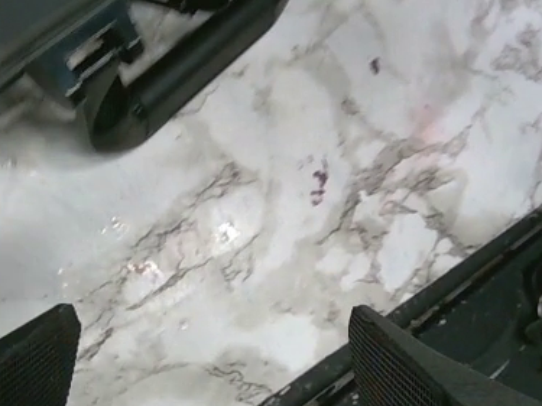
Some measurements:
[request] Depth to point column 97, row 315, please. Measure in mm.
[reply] 231 mm
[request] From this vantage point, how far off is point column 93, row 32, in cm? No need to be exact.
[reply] 17 cm
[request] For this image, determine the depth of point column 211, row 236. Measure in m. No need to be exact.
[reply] 0.27 m
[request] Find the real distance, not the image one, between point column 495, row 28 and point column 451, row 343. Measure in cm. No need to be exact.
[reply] 22 cm
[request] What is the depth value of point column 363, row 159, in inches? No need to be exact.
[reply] 13 in
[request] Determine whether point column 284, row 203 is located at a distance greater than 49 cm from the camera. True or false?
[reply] False
